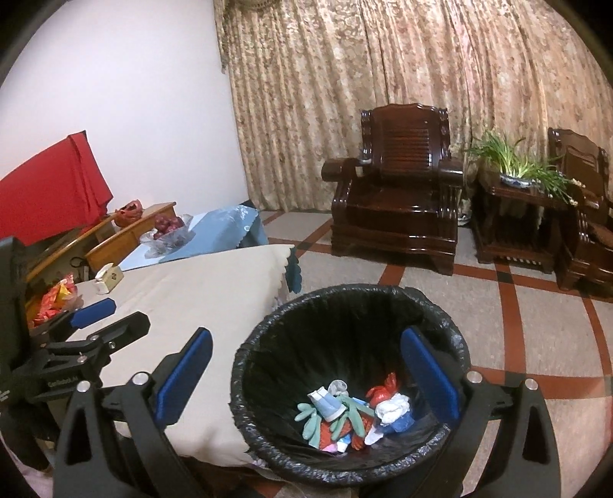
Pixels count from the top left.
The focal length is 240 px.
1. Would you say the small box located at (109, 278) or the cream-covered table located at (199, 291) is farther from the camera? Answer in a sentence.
Between the small box located at (109, 278) and the cream-covered table located at (199, 291), the object deeper in the scene is the small box.
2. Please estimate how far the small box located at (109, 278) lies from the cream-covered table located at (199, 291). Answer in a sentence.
The distance separating the small box located at (109, 278) and the cream-covered table located at (199, 291) is roughly 0.491 meters.
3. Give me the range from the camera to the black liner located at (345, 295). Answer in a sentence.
As far as I can tell, the black liner located at (345, 295) is 0.425 meters from the camera.
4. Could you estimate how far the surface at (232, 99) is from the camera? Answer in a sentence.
The image puts the surface at (232, 99) at a depth of 2.261 meters.
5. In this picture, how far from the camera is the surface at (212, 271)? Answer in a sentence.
The estimated depth of the surface at (212, 271) from the camera is 0.653 meters.
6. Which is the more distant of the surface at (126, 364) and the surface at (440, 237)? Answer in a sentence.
Of the surface at (126, 364) and the surface at (440, 237), the one farther from the camera is the surface at (440, 237).
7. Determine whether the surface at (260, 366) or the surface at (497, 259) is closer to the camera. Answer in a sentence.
Looking at the surface at (260, 366) and the surface at (497, 259), the camera sits closer to the surface at (260, 366).
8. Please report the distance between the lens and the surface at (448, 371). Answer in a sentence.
The surface at (448, 371) lies at roughly 0.076 meters from the camera.
